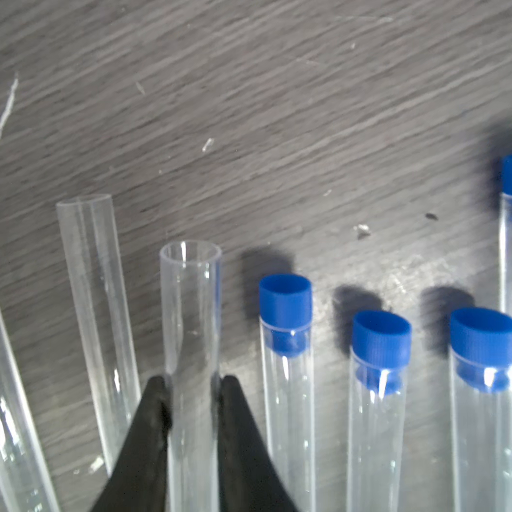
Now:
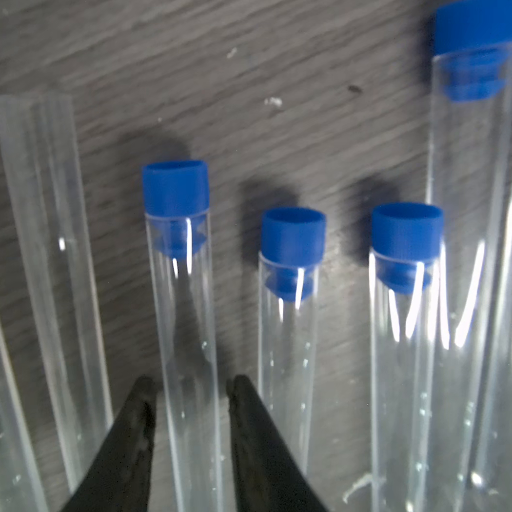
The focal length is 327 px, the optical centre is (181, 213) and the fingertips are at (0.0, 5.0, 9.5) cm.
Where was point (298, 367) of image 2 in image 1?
[385, 447]
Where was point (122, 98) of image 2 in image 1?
[240, 228]
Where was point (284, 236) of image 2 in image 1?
[373, 342]
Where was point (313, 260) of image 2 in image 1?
[399, 364]
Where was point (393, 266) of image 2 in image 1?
[472, 369]
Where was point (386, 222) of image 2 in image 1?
[464, 332]
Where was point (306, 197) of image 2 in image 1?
[390, 301]
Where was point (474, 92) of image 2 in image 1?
out of view
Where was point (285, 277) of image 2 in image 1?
[375, 375]
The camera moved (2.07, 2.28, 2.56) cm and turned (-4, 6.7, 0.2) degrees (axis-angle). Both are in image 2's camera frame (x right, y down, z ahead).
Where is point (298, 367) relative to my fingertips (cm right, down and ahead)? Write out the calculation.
Same point in image 1: (385, 447)
Lens distortion: small, but non-square pixels can throw off triangulation
Depth by eye ≈ 10.0 cm
Right of the camera ≈ 3.6 cm
Down from the camera ≈ 4.4 cm
Offset = (right, down, depth) − fingertips = (3.6, 4.4, 10.0) − (0.0, 5.0, 9.5) = (3.6, -0.6, 0.5) cm
Is that point where the fingertips would close? maybe
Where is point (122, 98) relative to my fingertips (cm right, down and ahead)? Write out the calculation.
Same point in image 1: (240, 228)
Lens distortion: small
With the camera's turn undone = (240, 228) rotated by (4, -6.7, -0.2) degrees = (201, 205)
Shift in y = 205 − 98 = 107 px
Pixels from centre = 205 − 213 = -8 px
Depth = (focal length × move down − pixels from centre × move ahead) / shift = (327 × 2.28 − (-8) × 2.56) / 107 = (745.56 − (-20.48)) / 107 = 766.04 / 107 = 7.2 cm
Right of the camera = (x − centre x) × depth / focal length = (122 − 181) × 7.2 / 327 = -1.3 cm
Down from the camera = (y − centre y) × depth / focal length = (98 − 213) × 7.2 / 327 = -2.5 cm
Offset = (right, down, depth) − fingertips = (-1.3, -2.5, 7.2) − (0.0, 5.0, 9.5) = (-1.3, -7.5, -2.3) cm
Is that point where the fingertips would close? no
